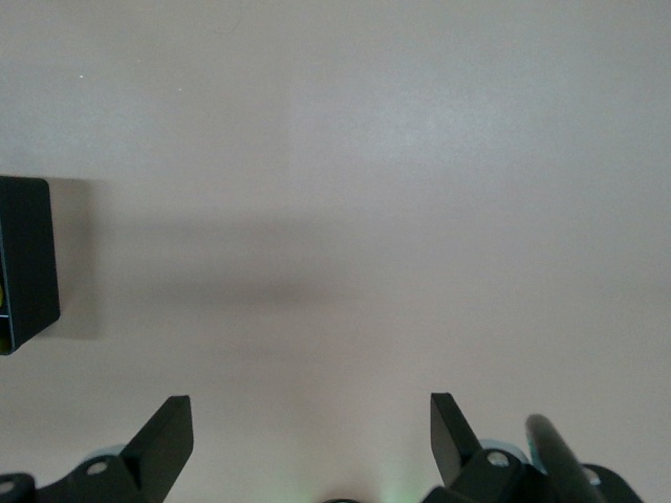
Please report the distance between the lens and the point at (x=584, y=447). I need it in cm.
Answer:
Roughly 65.2 cm from the viewpoint.
Depth estimate for the point at (x=510, y=52), please. I need it in cm.
Answer:
53.5 cm from the camera.
Checking: how far is the point at (x=467, y=81) from my camera right now? I need it in cm.
Answer:
It's roughly 54.4 cm from the lens.
Tell me how far it is between the point at (x=510, y=52) and the point at (x=584, y=447). I need it in cm.
Answer:
Just about 61.9 cm.
